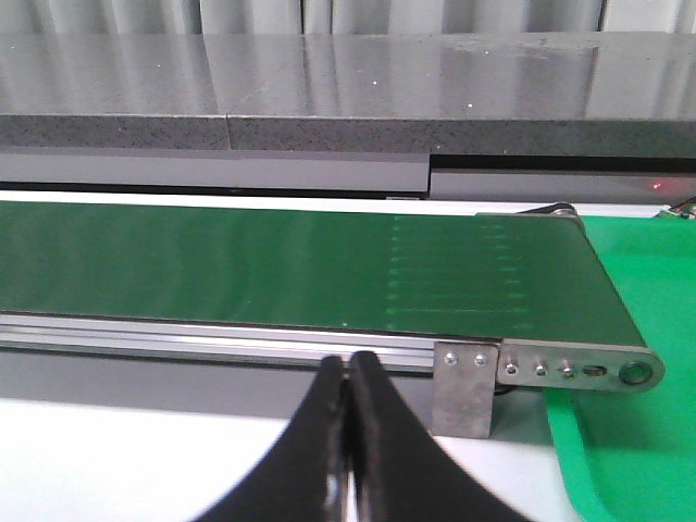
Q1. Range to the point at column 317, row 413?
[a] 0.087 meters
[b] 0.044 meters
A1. [a] 0.087 meters

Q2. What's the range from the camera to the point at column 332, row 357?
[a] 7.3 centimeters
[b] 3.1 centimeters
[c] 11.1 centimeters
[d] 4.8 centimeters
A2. [c] 11.1 centimeters

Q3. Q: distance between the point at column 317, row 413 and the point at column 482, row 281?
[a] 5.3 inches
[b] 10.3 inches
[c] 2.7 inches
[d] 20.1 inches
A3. [b] 10.3 inches

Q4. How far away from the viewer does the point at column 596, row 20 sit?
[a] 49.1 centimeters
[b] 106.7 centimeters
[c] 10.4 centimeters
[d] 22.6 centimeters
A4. [b] 106.7 centimeters

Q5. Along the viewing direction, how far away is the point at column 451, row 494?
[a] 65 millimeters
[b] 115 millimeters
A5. [a] 65 millimeters

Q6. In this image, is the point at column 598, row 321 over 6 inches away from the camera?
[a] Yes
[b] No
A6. [a] Yes

